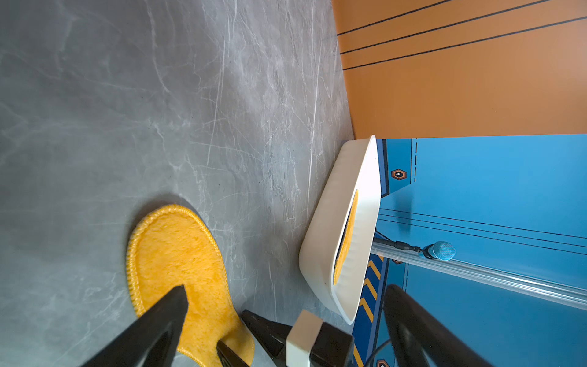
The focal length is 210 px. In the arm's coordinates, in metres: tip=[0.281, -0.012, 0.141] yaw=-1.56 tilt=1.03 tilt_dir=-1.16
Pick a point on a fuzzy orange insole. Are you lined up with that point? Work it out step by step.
Fuzzy orange insole: at (174, 255)
Going straight down, the gripper lands at: (156, 238)
Error right in the picture ≈ 0.014 m
Error up in the picture ≈ -0.019 m
Picture right, in the arm's axes = (cos(yaw), sin(yaw)) = (cos(-1.56), sin(-1.56)) = (0.011, -1.000)
Picture up, in the arm's axes = (-sin(yaw), cos(yaw)) = (1.000, 0.011)
Move = error right × picture right + error up × picture up = 0.014 × (0.011, -1.000) + (-0.019) × (1.000, 0.011) = (-0.019, -0.014) m
New position = tip + move = (0.281, -0.012) + (-0.019, -0.014) = (0.262, -0.026) m
Distance to move = √((-0.019)² + (-0.014)²) = 0.024 m
Lined up (within 0.02 m)? 0.024 ≥ 0.02, so no
